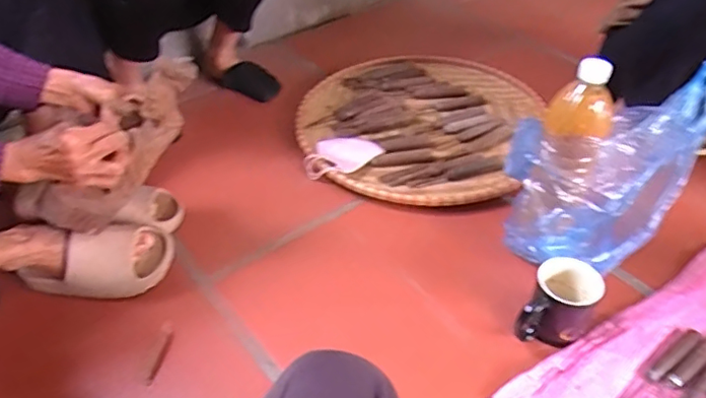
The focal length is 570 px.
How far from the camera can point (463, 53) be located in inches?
59.79

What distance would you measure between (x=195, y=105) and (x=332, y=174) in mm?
412

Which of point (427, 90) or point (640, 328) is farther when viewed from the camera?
point (427, 90)

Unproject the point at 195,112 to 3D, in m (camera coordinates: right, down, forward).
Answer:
(-0.329, -0.181, 1.190)

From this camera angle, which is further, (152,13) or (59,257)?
(152,13)

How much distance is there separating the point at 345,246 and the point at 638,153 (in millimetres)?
445

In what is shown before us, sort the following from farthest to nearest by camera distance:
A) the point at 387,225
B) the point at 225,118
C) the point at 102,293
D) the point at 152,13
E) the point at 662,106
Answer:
1. the point at 225,118
2. the point at 152,13
3. the point at 387,225
4. the point at 102,293
5. the point at 662,106

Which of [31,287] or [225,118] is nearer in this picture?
[31,287]

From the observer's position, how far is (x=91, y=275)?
0.825m

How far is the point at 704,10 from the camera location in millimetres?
781

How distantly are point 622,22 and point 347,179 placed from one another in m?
0.603

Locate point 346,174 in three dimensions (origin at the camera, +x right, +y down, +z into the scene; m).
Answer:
(-0.012, -0.045, 1.036)

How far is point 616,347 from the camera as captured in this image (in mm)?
768

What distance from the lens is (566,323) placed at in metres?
0.756

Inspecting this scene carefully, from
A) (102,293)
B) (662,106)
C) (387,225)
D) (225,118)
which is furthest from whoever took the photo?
(225,118)

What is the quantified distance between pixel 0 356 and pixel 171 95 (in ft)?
1.370

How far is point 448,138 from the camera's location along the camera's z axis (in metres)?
1.137

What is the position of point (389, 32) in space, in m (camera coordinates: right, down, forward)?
(0.098, -0.453, 1.556)

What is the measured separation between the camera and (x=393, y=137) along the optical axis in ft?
3.786

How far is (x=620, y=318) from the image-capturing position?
2.641ft

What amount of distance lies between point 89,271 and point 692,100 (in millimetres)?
854

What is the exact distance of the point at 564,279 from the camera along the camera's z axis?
791 mm

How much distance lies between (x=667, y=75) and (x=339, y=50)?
83.8cm
